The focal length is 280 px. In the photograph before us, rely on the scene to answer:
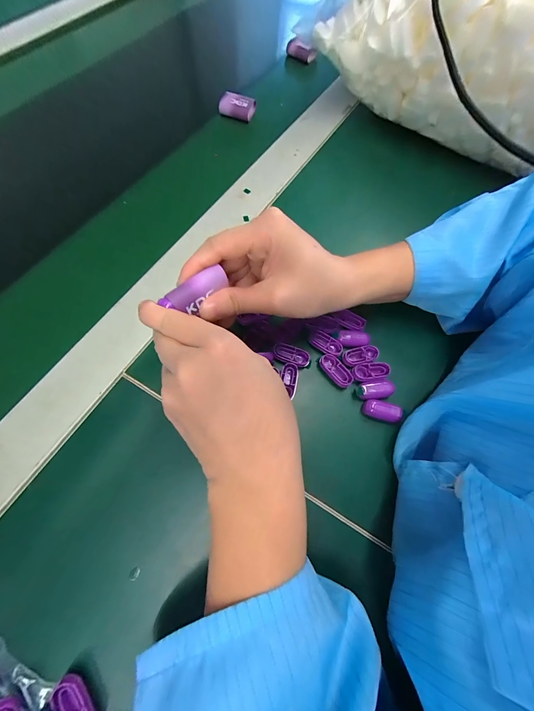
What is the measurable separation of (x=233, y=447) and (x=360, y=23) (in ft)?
1.469

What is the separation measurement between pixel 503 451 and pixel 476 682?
4.33 inches

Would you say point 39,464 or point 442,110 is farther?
point 442,110

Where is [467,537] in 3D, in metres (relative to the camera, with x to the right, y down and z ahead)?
(0.095, 0.086, 0.134)

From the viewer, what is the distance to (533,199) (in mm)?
212

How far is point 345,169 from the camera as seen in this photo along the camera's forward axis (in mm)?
373

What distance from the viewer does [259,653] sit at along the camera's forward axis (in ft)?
0.408

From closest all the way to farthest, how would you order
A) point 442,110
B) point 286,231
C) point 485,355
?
1. point 286,231
2. point 485,355
3. point 442,110

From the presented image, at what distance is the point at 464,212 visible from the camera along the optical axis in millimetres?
245

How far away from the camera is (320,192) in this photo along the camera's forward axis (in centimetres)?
36.7

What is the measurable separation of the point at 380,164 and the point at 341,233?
10.2 centimetres

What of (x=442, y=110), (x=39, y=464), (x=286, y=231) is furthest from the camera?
(x=442, y=110)

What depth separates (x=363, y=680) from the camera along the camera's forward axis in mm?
139

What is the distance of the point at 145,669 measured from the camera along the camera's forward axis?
0.485 ft

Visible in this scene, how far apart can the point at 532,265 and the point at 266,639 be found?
274 millimetres

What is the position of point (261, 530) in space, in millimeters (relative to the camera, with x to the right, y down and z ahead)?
(-2, 85, 138)

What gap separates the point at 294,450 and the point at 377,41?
16.73 inches

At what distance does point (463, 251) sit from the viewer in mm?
222

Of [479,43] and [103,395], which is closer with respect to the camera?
[103,395]

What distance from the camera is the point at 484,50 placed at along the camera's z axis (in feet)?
0.895

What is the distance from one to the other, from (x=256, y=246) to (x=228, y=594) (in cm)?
18.9

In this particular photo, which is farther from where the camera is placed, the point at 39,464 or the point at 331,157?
the point at 331,157

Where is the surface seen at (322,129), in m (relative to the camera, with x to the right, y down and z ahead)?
(0.074, -0.305, 0.383)
